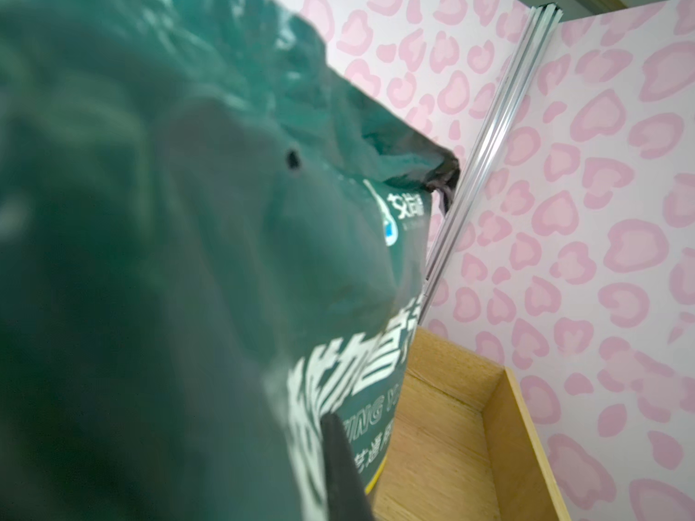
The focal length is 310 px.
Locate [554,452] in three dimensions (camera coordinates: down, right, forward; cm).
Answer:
(28.6, 32.5, 53.8)

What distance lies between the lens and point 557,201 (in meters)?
0.586

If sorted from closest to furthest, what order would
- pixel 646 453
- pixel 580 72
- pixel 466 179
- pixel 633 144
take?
pixel 646 453 → pixel 633 144 → pixel 580 72 → pixel 466 179

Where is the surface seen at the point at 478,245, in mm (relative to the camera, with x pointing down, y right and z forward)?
(-31, 275, 705)

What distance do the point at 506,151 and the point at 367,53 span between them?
13.39 inches

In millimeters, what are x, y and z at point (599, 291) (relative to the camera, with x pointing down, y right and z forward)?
(44, 377, 517)

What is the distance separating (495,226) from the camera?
67.7cm

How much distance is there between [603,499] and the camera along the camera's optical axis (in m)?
0.482

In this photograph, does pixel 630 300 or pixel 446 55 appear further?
pixel 446 55

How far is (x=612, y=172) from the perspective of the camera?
0.526 m

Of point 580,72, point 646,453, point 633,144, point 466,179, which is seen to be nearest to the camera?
point 646,453

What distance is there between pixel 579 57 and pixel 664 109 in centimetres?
17.1

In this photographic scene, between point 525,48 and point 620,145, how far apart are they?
252 millimetres

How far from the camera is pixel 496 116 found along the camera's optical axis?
672 millimetres

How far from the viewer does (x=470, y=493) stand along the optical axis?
37.9cm

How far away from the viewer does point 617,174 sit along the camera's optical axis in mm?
521

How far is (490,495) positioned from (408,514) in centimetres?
12.5

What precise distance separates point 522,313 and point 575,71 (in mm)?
406

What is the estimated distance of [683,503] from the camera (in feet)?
1.385

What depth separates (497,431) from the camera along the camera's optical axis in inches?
17.74

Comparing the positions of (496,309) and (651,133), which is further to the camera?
(496,309)

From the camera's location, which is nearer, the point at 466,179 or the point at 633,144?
the point at 633,144

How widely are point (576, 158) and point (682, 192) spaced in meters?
0.144
